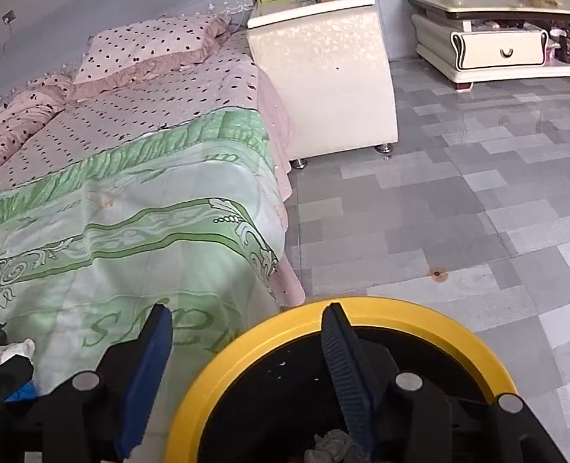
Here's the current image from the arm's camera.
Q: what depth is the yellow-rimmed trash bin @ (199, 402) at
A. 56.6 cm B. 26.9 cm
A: B
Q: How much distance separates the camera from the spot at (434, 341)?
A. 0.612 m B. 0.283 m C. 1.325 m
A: B
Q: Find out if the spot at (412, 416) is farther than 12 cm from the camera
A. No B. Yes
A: A
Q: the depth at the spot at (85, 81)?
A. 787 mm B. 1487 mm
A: B
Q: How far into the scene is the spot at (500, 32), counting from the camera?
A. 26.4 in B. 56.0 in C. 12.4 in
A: B
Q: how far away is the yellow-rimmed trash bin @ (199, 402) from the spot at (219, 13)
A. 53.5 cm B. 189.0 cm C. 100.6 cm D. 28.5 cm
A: B
